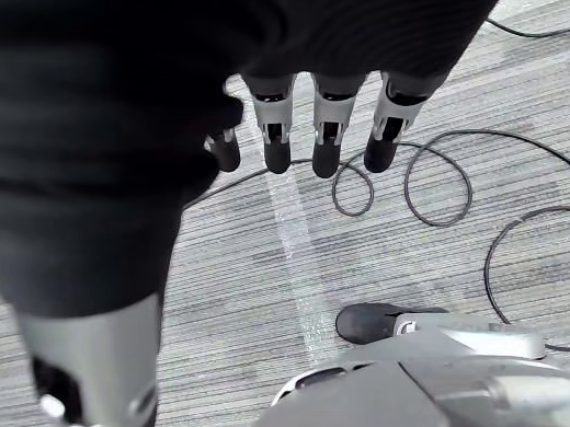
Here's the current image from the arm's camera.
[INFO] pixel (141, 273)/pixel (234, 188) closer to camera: Pixel (141, 273).
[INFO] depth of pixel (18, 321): 2.4 inches.
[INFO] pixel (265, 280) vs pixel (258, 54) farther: Pixel (265, 280).
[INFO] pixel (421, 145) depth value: 23.5 inches.
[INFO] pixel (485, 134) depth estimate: 22.8 inches.
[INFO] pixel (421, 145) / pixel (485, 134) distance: 4.0 inches.
